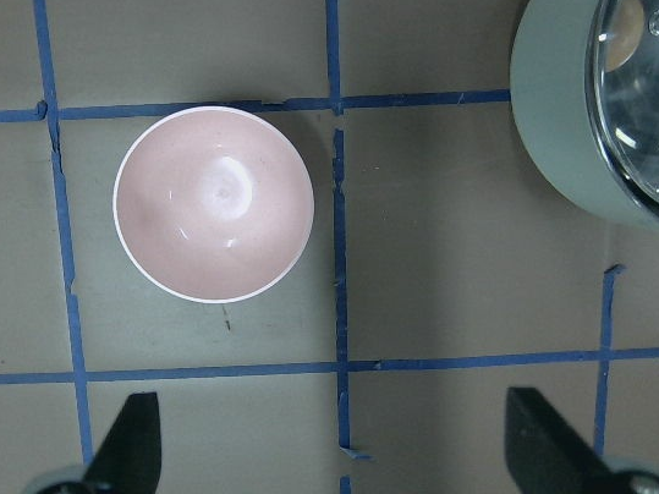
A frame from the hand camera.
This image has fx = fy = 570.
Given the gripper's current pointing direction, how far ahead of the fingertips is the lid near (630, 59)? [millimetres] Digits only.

285

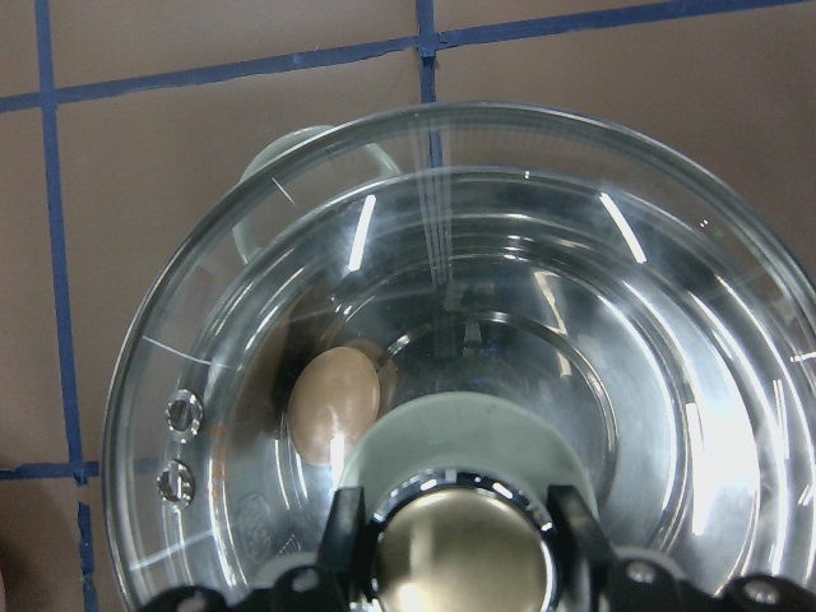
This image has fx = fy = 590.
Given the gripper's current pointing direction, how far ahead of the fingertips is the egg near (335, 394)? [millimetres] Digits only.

117

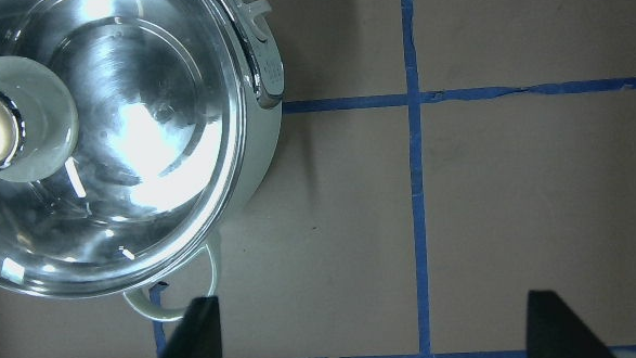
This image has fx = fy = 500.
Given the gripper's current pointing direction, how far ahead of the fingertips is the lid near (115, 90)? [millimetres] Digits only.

230

